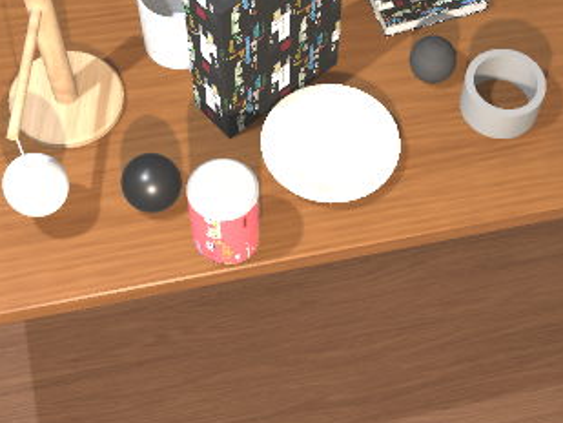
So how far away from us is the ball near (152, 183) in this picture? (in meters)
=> The estimated depth of the ball near (152, 183) from the camera is 1.26m.
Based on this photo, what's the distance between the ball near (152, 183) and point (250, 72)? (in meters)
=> The ball near (152, 183) and point (250, 72) sit about 0.16m from each other.
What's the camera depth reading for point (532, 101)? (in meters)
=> Judging by eye, point (532, 101) is 1.33m from the camera.
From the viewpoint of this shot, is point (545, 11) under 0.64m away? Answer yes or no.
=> no
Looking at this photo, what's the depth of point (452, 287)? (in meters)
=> The distance between the lens and point (452, 287) is 2.00m.
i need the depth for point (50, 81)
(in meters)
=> The depth of point (50, 81) is 1.33m.
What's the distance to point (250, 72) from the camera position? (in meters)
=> In camera coordinates, point (250, 72) has a depth of 1.28m.
